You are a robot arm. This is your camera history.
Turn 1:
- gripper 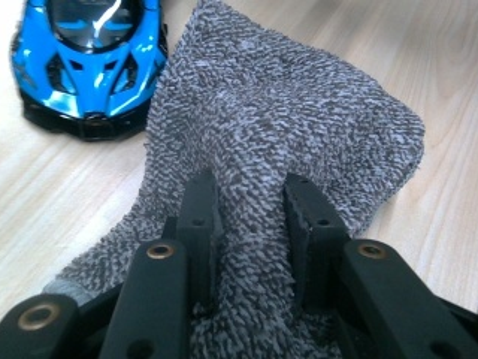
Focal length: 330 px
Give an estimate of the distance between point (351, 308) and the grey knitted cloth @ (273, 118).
5.4 cm

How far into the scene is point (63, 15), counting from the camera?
14.3 cm

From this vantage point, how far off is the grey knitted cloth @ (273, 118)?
9.6 cm

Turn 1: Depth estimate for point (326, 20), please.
22.5 cm

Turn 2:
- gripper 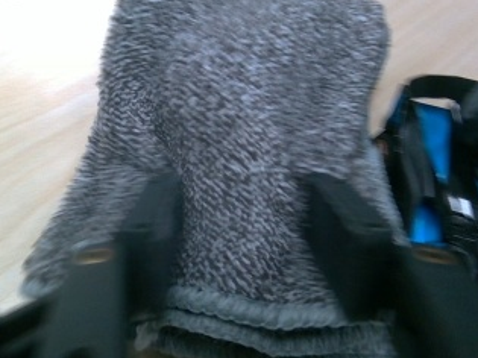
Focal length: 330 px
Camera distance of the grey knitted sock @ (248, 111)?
9.3 cm

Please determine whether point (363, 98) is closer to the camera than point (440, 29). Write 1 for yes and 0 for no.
1

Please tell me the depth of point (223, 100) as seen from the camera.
9.3 cm

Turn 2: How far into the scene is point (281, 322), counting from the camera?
7.9 cm

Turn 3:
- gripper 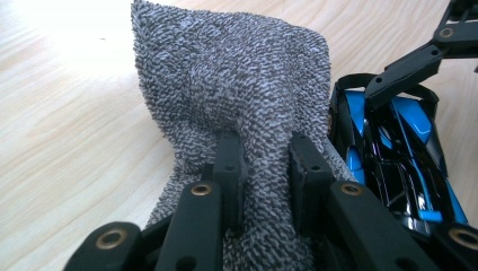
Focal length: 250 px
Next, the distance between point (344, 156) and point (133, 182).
12.1 cm

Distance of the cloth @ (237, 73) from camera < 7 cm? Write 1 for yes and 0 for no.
0

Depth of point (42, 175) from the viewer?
13.6 cm

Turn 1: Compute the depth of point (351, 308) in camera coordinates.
6.9 cm

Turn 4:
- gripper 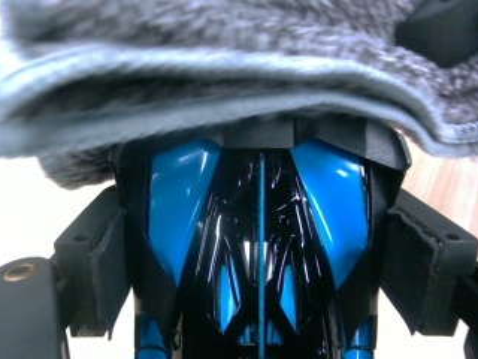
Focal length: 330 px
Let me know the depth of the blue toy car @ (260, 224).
7.2 cm

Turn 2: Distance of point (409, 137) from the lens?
10.9 cm

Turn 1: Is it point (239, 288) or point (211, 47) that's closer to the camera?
point (239, 288)

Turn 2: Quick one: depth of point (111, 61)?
9.4 cm

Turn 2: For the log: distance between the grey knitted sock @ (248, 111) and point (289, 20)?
3.7 cm

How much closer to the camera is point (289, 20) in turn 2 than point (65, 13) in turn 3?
9.1 cm

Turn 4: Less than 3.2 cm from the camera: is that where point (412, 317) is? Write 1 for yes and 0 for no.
0

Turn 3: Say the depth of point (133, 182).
14.0 cm

